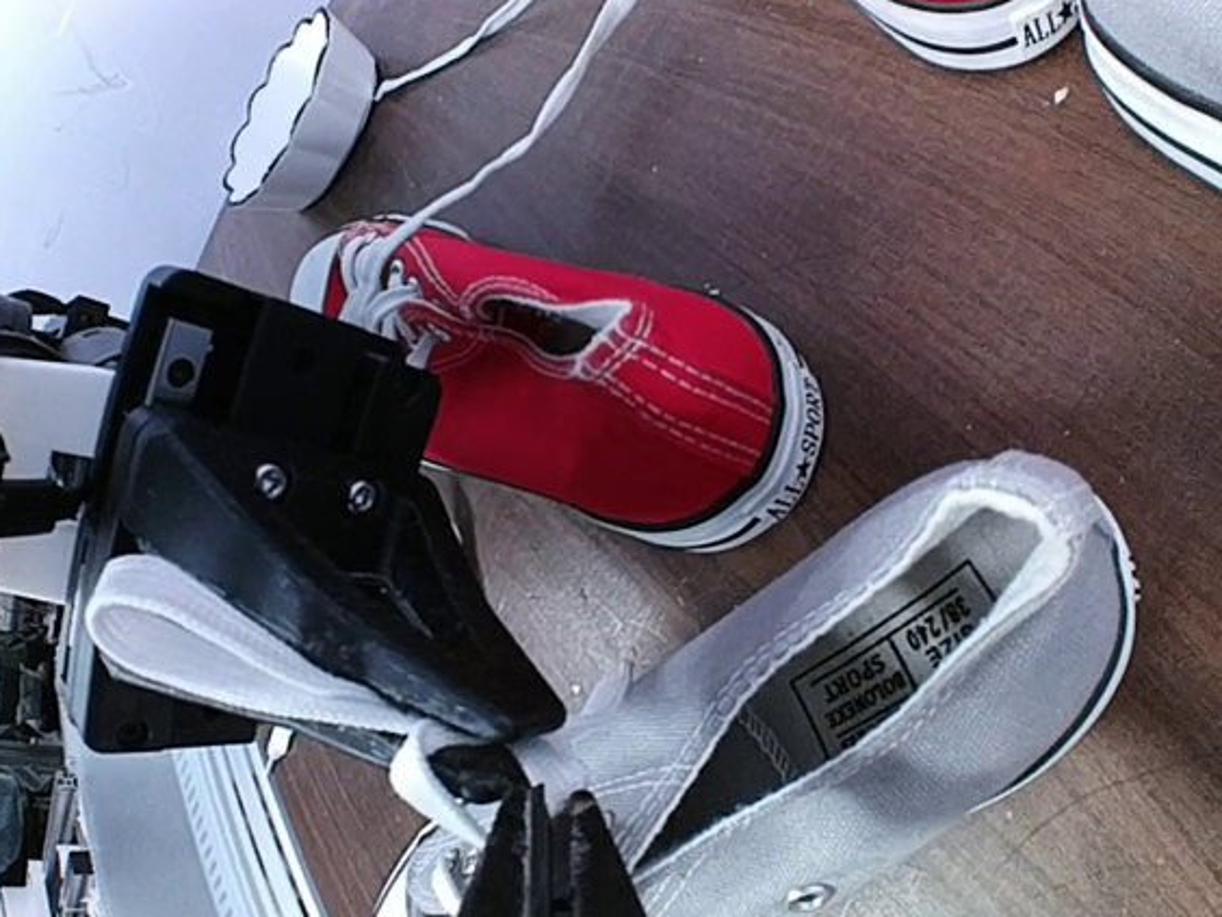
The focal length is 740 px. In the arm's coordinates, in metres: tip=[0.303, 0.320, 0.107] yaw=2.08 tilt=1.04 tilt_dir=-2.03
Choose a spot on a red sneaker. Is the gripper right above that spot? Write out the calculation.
Red sneaker: at (631, 399)
Where the gripper would land: (648, 801)
Offset right in the picture ≈ -0.003 m
Offset up in the picture ≈ 0.071 m
Picture right, in the arm's axes = (cos(yaw), sin(yaw)) = (cos(2.08), sin(2.08)) = (-0.487, 0.873)
Picture up, in the arm's axes = (-sin(yaw), cos(yaw)) = (-0.873, -0.487)
Move = offset right * picture right + offset up * picture up = -0.003 * (-0.487, 0.873) + 0.071 * (-0.873, -0.487) = (-0.061, -0.037) m
Target = tip + move = (0.303, 0.320) + (-0.061, -0.037) = (0.242, 0.283) m
Length of the move = sqrt((-0.061)^2 + (-0.037)^2) = 0.071 m
Lined up (within 0.02 m)? 0.071 >= 0.02, so no
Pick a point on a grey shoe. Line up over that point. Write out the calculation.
Grey shoe: at (915, 712)
Where the gripper would land: (648, 801)
Offset right in the picture ≈ 0.042 m
Offset up in the picture ≈ 0.011 m
Picture right, in the arm's axes = (cos(yaw), sin(yaw)) = (cos(2.08), sin(2.08)) = (-0.487, 0.873)
Picture up, in the arm's axes = (-sin(yaw), cos(yaw)) = (-0.873, -0.487)
Move = offset right * picture right + offset up * picture up = 0.042 * (-0.487, 0.873) + 0.011 * (-0.873, -0.487) = (-0.030, 0.031) m
Target = tip + move = (0.303, 0.320) + (-0.030, 0.031) = (0.273, 0.351) m
Length of the move = sqrt((-0.030)^2 + 0.031^2) = 0.043 m
Lined up before moving (within 0.02 m)? 0.043 >= 0.02, so no
